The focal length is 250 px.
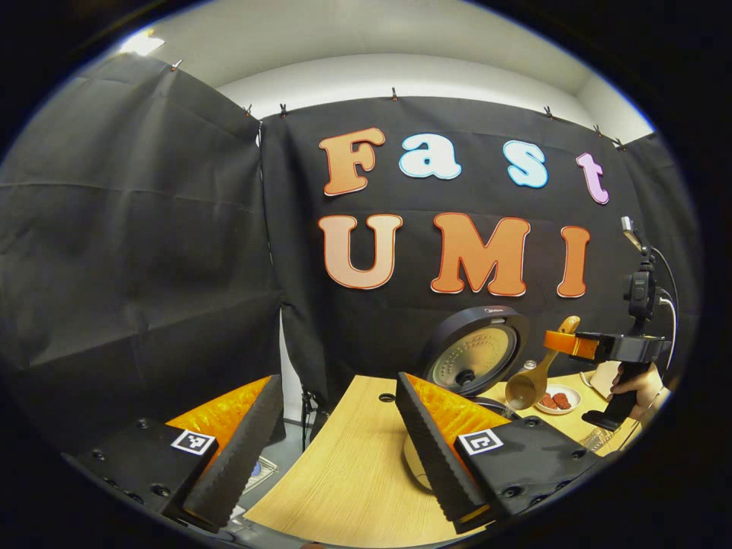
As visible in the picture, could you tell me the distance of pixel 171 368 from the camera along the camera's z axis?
445 mm

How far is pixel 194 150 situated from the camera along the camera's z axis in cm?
55.4

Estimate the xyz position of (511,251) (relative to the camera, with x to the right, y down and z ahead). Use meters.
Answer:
(0.534, -0.096, 0.774)

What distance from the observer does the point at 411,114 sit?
81.1 cm

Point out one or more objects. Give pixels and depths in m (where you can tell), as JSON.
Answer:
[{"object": "wooden spoon", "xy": [533, 381]}, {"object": "rice cooker", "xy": [476, 354], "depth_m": 0.419}, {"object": "wooden table", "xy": [342, 465]}]

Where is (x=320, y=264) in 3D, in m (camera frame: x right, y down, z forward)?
(-0.188, -0.049, 0.998)

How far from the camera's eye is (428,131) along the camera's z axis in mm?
806

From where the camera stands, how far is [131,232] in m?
0.37

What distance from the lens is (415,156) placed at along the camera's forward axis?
830 mm

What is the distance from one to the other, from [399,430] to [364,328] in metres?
0.50

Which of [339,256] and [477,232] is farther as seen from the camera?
[339,256]

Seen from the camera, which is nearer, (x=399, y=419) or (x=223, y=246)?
(x=399, y=419)

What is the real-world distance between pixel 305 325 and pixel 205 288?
526mm

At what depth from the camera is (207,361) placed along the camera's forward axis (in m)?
0.58

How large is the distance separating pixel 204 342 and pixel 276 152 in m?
0.95

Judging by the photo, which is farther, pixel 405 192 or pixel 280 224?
pixel 280 224

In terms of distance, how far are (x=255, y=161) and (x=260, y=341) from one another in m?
0.90

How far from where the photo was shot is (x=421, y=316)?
89.0 cm
